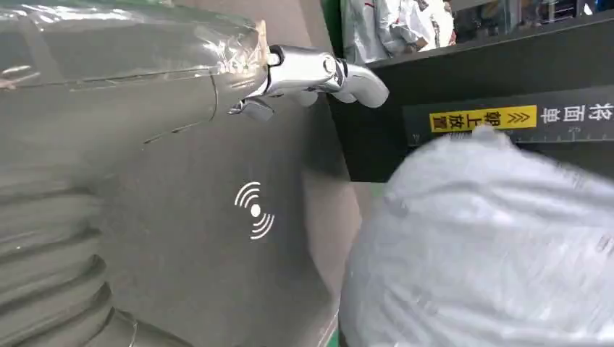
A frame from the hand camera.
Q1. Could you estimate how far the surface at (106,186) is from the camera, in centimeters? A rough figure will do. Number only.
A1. 19

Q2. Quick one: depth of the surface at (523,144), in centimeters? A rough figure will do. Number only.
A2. 29

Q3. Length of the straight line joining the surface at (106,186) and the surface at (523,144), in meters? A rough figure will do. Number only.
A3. 0.35

